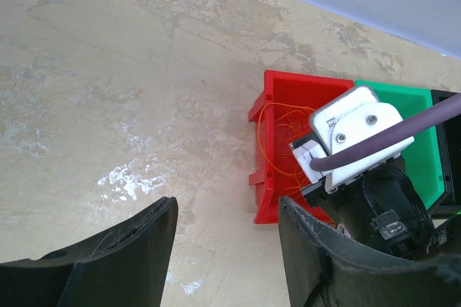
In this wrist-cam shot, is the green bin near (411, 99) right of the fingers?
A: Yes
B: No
A: Yes
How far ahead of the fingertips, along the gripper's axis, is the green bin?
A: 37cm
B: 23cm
B: 23cm
